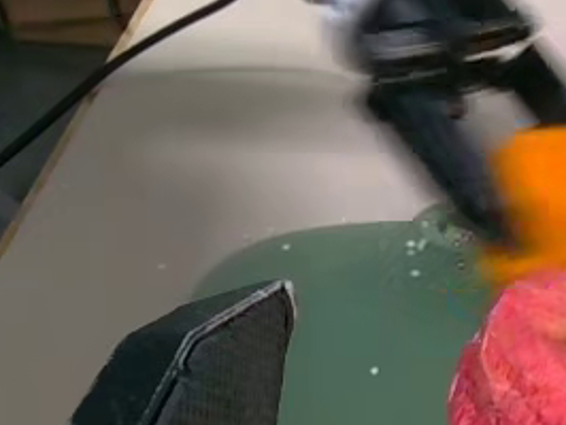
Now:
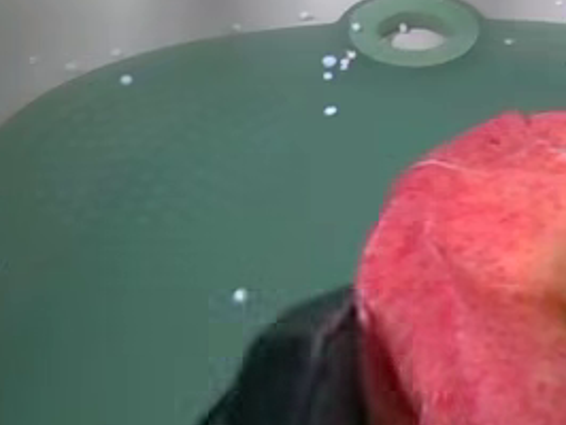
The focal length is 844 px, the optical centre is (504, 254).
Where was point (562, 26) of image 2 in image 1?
hidden
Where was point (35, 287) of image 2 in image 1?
hidden
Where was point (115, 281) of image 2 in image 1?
[298, 359]
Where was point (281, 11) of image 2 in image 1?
[375, 212]
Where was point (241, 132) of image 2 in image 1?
[361, 282]
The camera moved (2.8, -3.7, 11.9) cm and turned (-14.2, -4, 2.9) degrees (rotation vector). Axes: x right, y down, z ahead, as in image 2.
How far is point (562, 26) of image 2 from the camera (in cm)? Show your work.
Same point in image 1: hidden, so can't triangulate
Depth ≈ 23.4 cm
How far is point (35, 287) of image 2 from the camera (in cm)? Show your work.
Same point in image 1: hidden, so can't triangulate
Depth ≈ 16.3 cm
